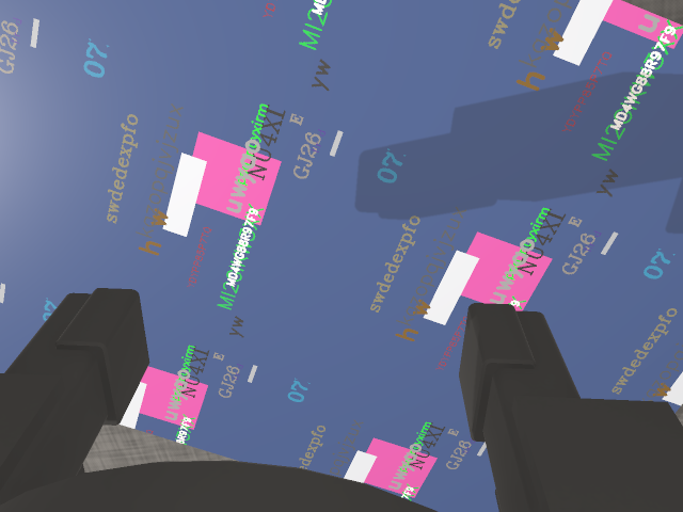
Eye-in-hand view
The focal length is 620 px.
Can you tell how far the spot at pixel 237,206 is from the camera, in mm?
170 millimetres
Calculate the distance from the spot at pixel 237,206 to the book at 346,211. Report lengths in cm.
3.0 centimetres
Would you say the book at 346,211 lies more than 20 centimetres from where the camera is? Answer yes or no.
no
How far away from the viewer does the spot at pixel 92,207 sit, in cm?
17.2 centimetres
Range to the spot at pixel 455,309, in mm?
180 millimetres
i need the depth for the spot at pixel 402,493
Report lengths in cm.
21.3 centimetres
